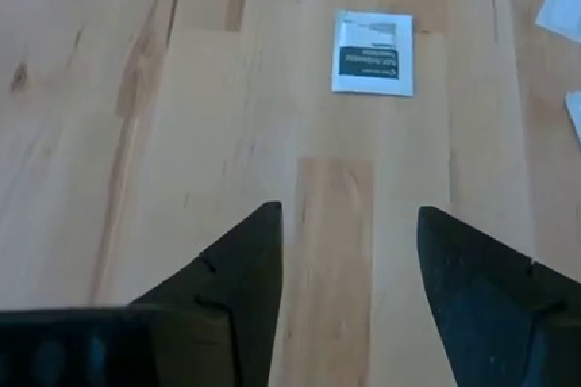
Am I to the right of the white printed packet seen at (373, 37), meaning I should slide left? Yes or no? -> no
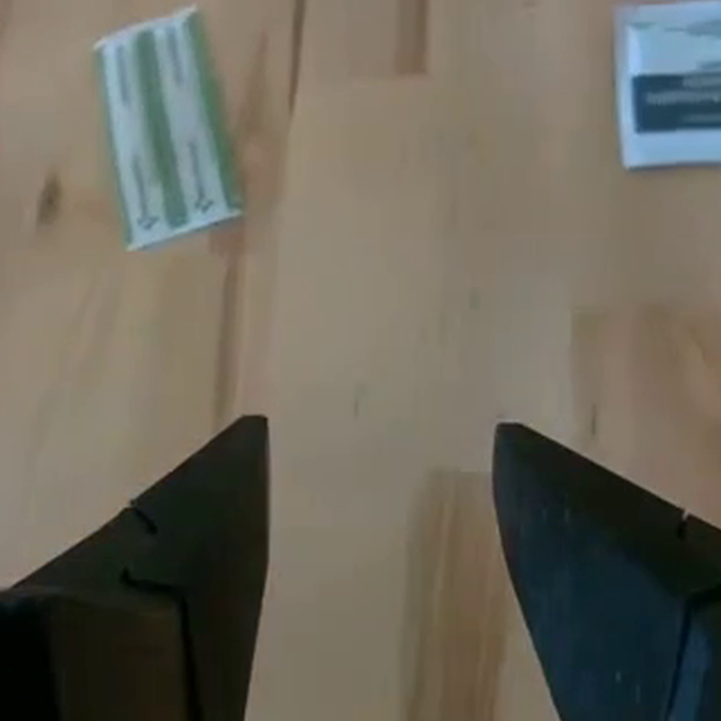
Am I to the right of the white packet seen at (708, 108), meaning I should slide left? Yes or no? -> no
